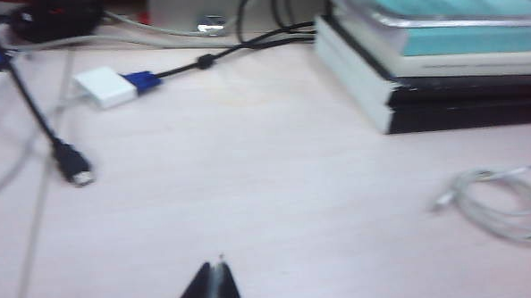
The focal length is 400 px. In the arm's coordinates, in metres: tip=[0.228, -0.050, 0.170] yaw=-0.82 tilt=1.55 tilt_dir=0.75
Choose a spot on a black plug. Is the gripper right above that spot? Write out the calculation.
Black plug: pixel (74, 168)
Spot straight below the gripper: below the image
Error right in the image ≈ -0.126 m
Error up in the image ≈ 0.194 m
Image right, in the arm's axes = (cos(yaw), sin(yaw)) = (cos(-0.82), sin(-0.82)) = (0.682, -0.731)
Image up, in the arm's axes = (-sin(yaw), cos(yaw)) = (0.731, 0.682)
Move = error right × image right + error up × image up = -0.126 × (0.682, -0.731) + 0.194 × (0.731, 0.682) = (0.056, 0.224) m
Goal = tip + move = (0.228, -0.050) + (0.056, 0.224) = (0.284, 0.174) m
Distance to move = √(0.056² + 0.224²) = 0.231 m
Lined up (within 0.02 m)? 0.231 ≥ 0.02, so no
